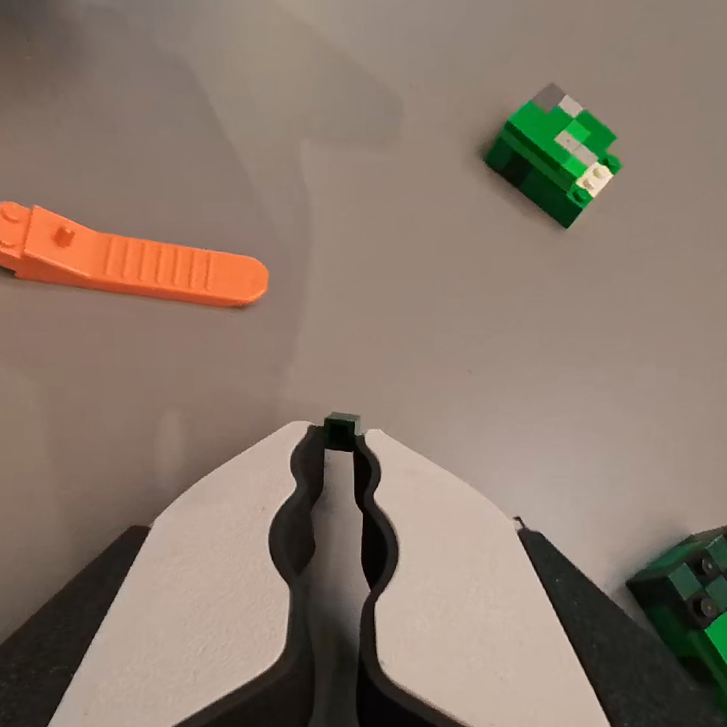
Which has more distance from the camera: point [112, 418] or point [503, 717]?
point [112, 418]

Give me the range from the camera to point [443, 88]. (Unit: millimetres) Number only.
245

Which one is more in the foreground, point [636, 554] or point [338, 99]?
point [636, 554]

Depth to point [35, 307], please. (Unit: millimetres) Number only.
157

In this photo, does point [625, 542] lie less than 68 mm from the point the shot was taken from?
No.

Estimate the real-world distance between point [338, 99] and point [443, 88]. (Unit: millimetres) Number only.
44

